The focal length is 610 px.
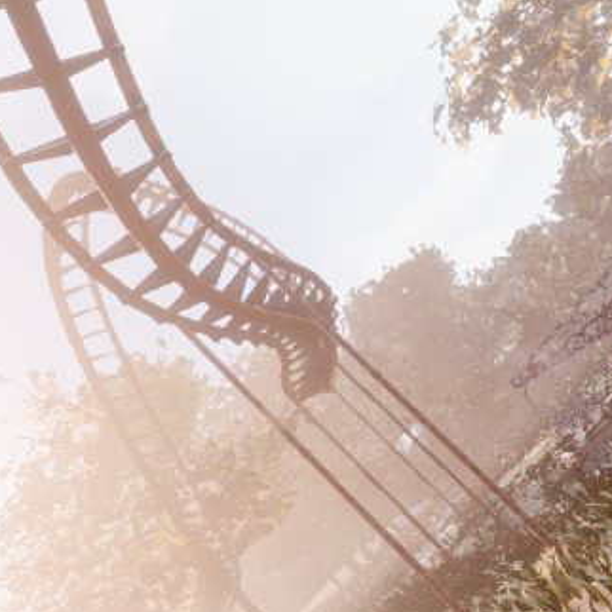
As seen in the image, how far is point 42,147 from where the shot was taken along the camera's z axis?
32.3ft

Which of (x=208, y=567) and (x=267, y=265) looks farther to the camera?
(x=208, y=567)

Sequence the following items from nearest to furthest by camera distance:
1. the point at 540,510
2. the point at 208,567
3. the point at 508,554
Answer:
the point at 508,554 → the point at 540,510 → the point at 208,567

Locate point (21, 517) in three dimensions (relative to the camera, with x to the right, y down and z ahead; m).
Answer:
(-12.95, 10.02, 29.00)

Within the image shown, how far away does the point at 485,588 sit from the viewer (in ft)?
58.2

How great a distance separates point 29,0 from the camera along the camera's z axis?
8600 millimetres

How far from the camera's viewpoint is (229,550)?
28.6 meters

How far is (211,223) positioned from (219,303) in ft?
4.92

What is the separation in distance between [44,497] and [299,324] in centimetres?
2074

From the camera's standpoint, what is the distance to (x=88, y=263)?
10989 mm

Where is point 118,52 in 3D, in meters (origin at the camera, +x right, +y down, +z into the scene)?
(-2.58, -3.52, 9.81)

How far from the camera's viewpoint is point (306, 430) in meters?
75.0

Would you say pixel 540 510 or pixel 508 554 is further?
pixel 540 510

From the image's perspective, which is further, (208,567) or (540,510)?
(208,567)

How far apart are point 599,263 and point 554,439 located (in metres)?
45.2

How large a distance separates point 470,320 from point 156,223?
67.5m

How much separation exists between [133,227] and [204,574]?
2587 cm

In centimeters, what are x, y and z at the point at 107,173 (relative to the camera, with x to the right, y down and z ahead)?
(-282, -183, 979)

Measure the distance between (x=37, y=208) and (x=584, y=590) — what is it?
35.2 feet

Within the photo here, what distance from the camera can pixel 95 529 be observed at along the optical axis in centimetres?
2770

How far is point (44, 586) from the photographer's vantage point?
30.5m

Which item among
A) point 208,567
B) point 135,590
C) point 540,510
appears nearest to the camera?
point 540,510

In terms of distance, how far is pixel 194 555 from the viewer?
28.0m
